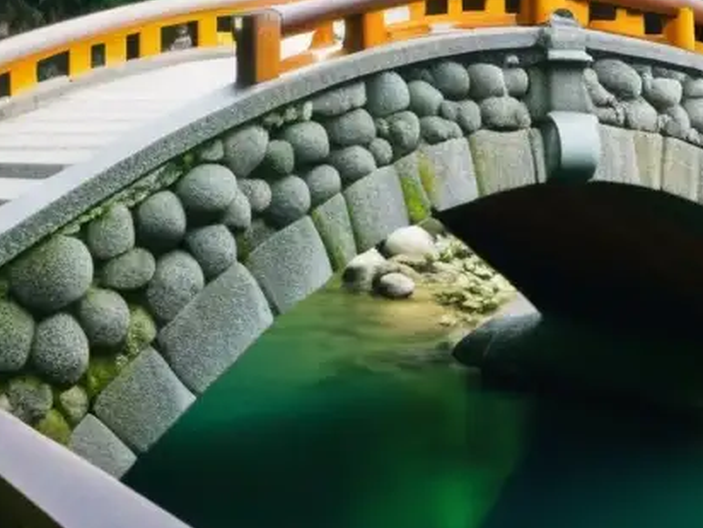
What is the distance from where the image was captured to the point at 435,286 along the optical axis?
14.7 meters

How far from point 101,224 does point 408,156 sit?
2055 millimetres

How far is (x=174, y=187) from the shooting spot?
14.4 feet

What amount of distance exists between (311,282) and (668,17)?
4.10 meters

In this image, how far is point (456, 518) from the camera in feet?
28.1

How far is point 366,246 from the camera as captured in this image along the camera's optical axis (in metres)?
5.33

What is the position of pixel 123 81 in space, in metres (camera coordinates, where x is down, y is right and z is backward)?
(-1.37, -1.71, -7.88)

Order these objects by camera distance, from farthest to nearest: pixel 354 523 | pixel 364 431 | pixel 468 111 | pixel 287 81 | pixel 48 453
pixel 364 431, pixel 354 523, pixel 468 111, pixel 287 81, pixel 48 453

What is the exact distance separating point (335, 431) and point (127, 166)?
6323mm

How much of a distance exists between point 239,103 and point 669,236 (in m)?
5.32

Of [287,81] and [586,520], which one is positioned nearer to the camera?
[287,81]

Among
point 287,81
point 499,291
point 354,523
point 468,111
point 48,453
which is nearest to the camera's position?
point 48,453

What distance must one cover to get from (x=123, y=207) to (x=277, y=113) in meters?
0.97

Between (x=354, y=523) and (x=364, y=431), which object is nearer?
(x=354, y=523)

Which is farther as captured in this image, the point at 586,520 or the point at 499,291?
the point at 499,291

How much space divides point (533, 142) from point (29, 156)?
2.91 metres

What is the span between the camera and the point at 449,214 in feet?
31.6

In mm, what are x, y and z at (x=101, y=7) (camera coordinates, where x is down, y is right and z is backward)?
(-3173, -3111, -12932)

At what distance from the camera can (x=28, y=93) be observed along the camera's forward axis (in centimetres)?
714

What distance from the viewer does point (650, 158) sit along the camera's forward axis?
7226 mm

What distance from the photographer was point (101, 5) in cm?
1299

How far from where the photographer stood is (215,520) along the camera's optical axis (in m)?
8.16

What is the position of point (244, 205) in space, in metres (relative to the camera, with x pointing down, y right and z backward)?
(-0.26, -0.46, -4.64)
